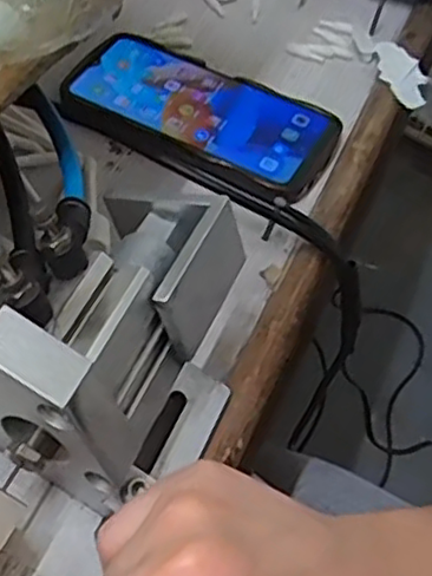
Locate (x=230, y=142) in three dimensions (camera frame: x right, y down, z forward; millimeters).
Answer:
(8, -87, 459)

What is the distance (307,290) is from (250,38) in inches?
9.10

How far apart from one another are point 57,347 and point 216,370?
14.1cm

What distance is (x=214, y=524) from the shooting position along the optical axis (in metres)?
0.195

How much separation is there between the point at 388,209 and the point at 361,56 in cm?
93.7

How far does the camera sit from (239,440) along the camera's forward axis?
0.344 meters

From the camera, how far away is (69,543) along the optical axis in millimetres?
288

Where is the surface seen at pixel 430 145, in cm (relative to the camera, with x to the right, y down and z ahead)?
(42.6, -28.4, 158.2)

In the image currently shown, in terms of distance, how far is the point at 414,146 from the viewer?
1.574 metres

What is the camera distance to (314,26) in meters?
0.567

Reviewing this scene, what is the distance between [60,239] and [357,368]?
3.424 feet

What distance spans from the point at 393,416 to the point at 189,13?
0.878m

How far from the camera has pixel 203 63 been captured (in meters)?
0.508

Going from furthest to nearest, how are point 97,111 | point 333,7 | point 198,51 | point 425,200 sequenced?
1. point 425,200
2. point 333,7
3. point 198,51
4. point 97,111

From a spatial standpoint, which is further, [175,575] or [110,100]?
[110,100]

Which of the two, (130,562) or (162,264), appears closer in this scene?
(130,562)

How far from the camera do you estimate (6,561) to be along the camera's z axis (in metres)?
0.273

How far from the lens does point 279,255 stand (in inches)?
16.71

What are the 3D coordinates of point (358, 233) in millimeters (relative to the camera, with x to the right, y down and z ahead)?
(255, -99, 1412)

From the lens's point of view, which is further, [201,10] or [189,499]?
[201,10]

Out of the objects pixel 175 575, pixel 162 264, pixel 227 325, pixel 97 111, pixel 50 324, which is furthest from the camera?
pixel 97 111

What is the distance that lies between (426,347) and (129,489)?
1.140 m

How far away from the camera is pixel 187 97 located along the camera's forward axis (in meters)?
0.479
